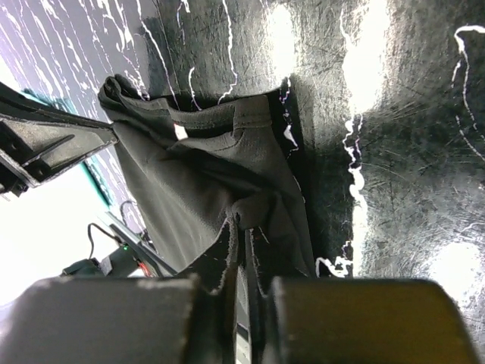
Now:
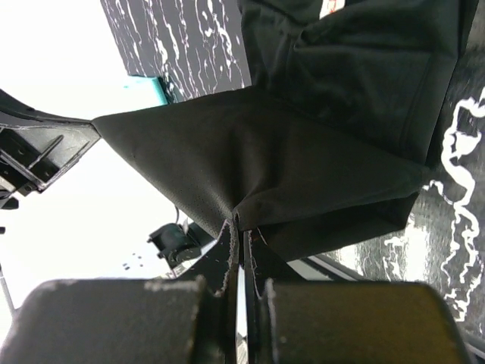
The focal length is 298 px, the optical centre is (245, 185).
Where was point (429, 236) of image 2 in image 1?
hidden
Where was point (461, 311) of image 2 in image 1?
out of view
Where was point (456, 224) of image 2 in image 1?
hidden
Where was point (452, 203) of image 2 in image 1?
hidden
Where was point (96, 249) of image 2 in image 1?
[6, 276]
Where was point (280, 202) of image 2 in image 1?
moved
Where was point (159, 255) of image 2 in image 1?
hidden
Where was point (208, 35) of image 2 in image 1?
[84, 88]
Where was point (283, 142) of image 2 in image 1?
hidden
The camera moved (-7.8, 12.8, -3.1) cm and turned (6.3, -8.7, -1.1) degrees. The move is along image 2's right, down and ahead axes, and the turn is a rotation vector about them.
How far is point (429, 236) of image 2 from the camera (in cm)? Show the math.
Match in image 1: hidden, so can't triangulate
Depth ≈ 27.8 cm
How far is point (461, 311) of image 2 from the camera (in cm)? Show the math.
Match in image 1: out of view, so can't triangulate
Depth ≈ 28.8 cm
